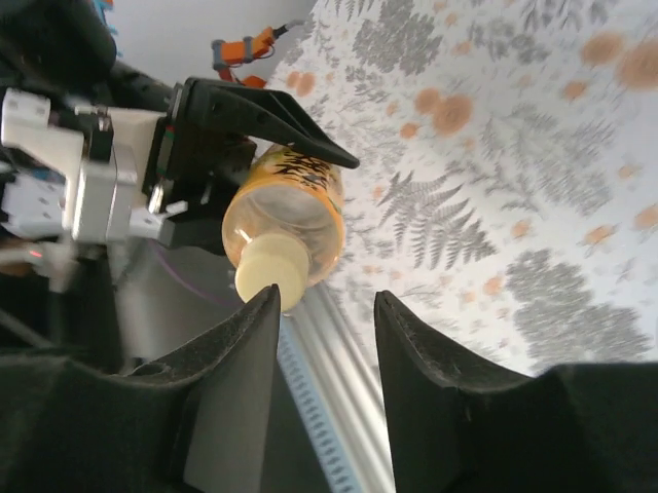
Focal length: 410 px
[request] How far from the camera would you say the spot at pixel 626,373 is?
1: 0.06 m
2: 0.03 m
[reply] 2
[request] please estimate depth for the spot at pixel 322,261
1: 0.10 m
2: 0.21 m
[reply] 2
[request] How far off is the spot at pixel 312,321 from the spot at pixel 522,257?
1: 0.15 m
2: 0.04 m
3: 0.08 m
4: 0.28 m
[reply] 4
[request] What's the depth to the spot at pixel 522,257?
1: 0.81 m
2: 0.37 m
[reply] 2
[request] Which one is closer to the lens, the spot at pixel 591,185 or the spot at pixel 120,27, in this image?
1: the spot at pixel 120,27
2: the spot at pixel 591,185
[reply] 2
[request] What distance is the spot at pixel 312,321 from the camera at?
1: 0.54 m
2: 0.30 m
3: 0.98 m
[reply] 1
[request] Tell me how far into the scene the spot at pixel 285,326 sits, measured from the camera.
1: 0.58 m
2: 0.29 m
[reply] 1
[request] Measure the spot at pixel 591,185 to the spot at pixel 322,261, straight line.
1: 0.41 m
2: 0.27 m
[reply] 2
